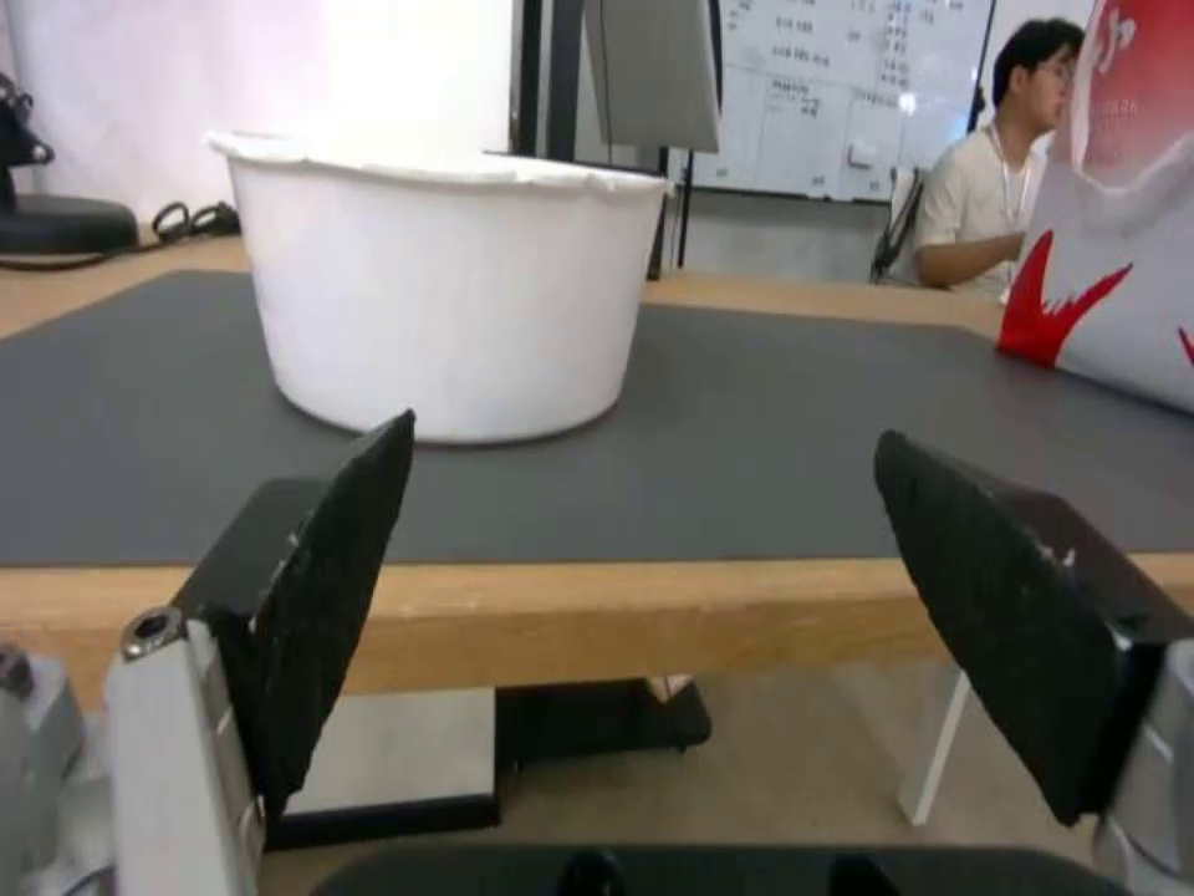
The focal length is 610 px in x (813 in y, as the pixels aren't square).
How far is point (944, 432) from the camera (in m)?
0.376
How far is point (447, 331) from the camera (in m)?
0.262
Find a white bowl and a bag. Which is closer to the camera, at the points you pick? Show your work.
White bowl: at (462, 290), depth ≈ 25.6 cm
Bag: at (1101, 303), depth ≈ 48.4 cm
Depths: 25.6 < 48.4
Closer: white bowl
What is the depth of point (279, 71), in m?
0.732
